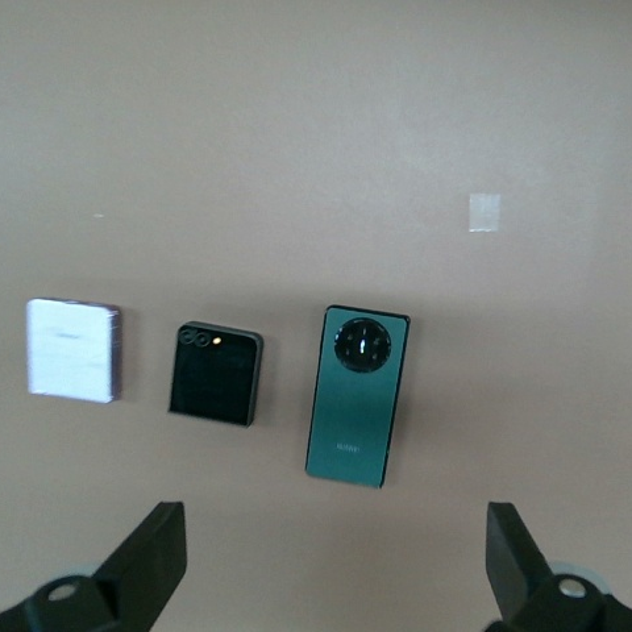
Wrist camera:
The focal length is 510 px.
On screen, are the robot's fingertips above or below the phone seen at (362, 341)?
Below.
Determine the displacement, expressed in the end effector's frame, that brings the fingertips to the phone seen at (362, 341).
Right by 0.2 in, up by 0.9 in, forward by 10.2 in.
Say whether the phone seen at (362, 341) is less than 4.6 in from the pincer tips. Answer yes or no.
No.
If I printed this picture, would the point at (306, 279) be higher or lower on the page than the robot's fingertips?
Higher.
